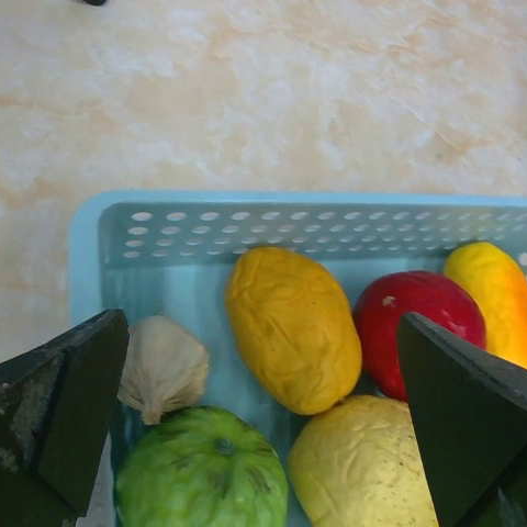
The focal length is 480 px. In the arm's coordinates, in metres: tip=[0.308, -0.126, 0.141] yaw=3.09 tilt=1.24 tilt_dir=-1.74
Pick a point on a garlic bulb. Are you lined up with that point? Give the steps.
Garlic bulb: at (164, 373)
Going straight down, the gripper lands at: (198, 362)
Error right in the picture ≈ -0.016 m
Error up in the picture ≈ -0.007 m
Picture right, in the arm's axes = (cos(yaw), sin(yaw)) = (cos(3.09), sin(3.09)) = (-0.999, 0.052)
Picture up, in the arm's axes = (-sin(yaw), cos(yaw)) = (-0.052, -0.999)
Move = error right * picture right + error up * picture up = -0.016 * (-0.999, 0.052) + (-0.007) * (-0.052, -0.999) = (0.016, 0.006) m
Goal = tip + move = (0.308, -0.126) + (0.016, 0.006) = (0.324, -0.120) m
Distance to move = sqrt(0.016^2 + 0.006^2) = 0.017 m
Lined up (within 0.02 m)? 0.017 < 0.02, so yes
